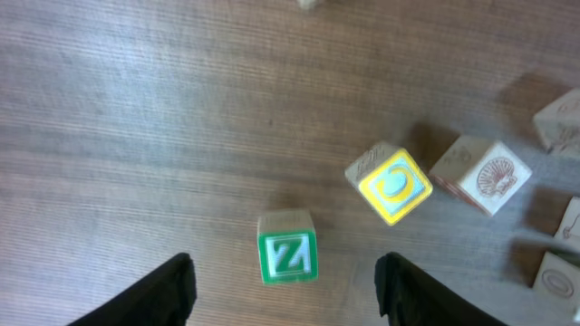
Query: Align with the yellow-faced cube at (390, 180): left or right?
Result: right
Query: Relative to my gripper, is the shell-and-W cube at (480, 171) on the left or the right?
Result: right
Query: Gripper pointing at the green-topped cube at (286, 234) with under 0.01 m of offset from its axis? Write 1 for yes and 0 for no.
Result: 0
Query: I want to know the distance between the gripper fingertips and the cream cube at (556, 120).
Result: 17.4 cm
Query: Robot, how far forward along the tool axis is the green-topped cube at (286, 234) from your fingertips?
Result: 4.9 cm
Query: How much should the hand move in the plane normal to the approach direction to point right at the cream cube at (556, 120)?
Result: 14.9 cm right, 2.2 cm up
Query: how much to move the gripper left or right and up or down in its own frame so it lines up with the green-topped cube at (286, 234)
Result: 0.1 cm left, 2.7 cm down
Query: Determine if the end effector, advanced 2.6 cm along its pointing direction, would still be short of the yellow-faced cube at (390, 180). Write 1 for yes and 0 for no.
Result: 1
